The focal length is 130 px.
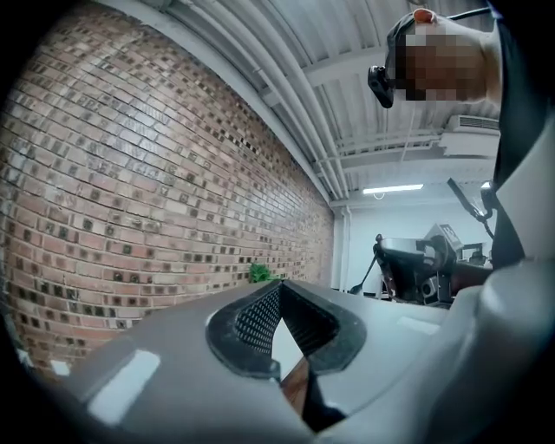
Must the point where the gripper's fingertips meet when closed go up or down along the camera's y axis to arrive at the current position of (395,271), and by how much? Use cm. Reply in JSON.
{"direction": "down", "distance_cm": 3.8}

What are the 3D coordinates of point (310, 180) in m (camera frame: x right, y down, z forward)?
(0.551, -0.669, 2.200)

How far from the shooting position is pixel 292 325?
0.281 ft

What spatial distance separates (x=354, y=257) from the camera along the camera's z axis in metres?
3.193

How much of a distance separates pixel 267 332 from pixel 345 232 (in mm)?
3825

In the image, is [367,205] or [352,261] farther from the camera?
[352,261]

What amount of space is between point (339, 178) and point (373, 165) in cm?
67.7

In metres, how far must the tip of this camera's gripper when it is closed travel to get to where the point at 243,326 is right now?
0.058

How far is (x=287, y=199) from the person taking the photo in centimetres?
148.7

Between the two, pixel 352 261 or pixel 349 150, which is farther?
pixel 352 261

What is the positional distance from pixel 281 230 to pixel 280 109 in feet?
4.852

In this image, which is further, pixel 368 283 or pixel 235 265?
pixel 368 283

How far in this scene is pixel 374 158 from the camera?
1824 millimetres

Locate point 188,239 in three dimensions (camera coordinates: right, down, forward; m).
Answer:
(-0.480, 0.110, 0.609)

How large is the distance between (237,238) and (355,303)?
0.891 m

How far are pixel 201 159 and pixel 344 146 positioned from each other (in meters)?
2.052

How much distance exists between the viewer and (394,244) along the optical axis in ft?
0.544

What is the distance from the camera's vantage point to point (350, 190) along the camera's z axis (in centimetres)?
336.1

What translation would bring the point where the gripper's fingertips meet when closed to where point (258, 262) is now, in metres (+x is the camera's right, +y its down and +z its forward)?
(-0.180, 0.311, 0.952)

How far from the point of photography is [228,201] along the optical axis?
83.3cm

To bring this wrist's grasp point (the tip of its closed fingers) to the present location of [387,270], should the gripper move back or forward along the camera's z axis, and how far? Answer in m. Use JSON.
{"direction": "forward", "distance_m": 0.080}

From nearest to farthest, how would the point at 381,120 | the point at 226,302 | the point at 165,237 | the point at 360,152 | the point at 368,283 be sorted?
the point at 226,302
the point at 165,237
the point at 381,120
the point at 360,152
the point at 368,283

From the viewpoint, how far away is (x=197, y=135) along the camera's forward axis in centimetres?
62.9

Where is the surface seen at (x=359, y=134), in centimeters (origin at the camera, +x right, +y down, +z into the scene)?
(127.9, -134.9, 168.8)

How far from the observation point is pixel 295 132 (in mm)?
1710

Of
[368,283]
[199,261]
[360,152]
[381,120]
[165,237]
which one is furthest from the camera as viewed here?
[368,283]

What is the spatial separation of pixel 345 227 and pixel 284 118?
10.139ft
